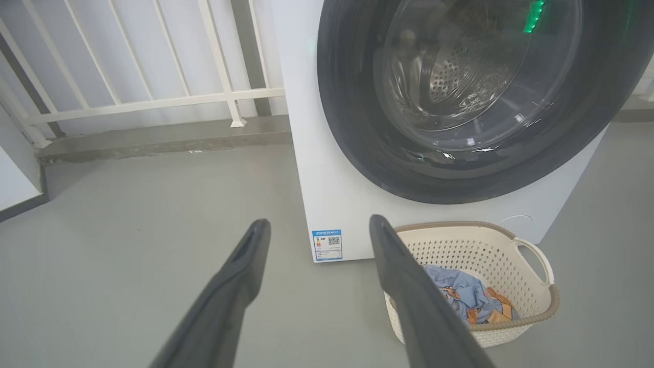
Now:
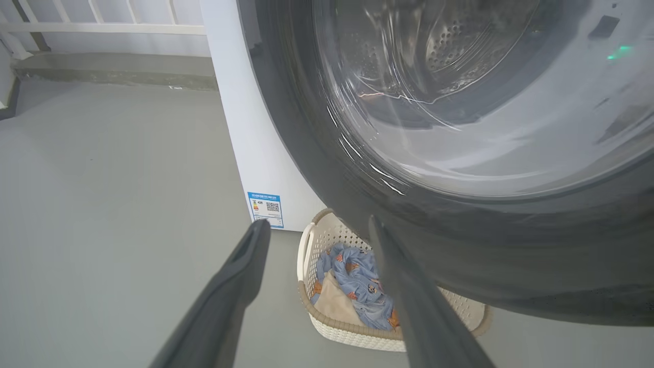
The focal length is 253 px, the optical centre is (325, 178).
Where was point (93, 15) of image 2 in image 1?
[111, 98]
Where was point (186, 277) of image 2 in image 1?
[269, 322]
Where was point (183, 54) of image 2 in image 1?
[196, 120]
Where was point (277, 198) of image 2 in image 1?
[338, 232]
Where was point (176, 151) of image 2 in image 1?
[216, 209]
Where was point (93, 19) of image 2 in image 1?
[111, 102]
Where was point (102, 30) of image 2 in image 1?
[120, 110]
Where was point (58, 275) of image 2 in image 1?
[143, 346]
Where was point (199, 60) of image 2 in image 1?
[210, 124]
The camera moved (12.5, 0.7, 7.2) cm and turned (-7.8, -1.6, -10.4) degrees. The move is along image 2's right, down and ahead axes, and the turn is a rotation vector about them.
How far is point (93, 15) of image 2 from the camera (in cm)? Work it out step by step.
Same point in image 1: (111, 98)
Lens distortion: too large to triangulate
Depth ≈ 102.8 cm
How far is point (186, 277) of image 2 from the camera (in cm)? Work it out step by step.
Same point in image 1: (269, 322)
Lens distortion: small
Without the rotation = (269, 322) rotated by (7.8, 1.6, 10.4) degrees = (259, 268)
Shift in x = 259 − 186 = 73 px
Pixels from centre = 259 − 325 = -66 px
Depth = (focal length × move right − pixels from centre × move ahead) / shift = (253 × 12.5 − (-66) × 7.2) / 73 = (3162.5 − (-475.2)) / 73 = 3637.7 / 73 = 49.8 cm
